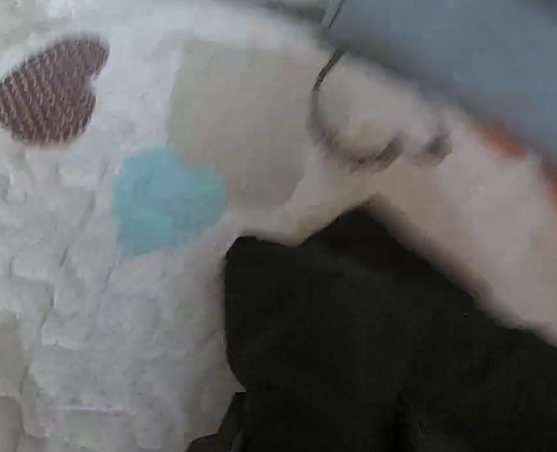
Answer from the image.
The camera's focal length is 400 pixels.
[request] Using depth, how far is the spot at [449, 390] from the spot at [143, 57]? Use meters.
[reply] 0.225 meters
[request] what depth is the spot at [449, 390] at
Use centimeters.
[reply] 12.1 centimeters
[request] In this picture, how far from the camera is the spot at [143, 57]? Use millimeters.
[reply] 206 millimeters
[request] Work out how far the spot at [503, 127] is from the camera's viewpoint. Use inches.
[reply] 11.4 inches
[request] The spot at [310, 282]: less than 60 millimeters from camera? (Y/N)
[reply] N
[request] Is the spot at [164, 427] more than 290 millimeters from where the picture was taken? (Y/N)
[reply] N
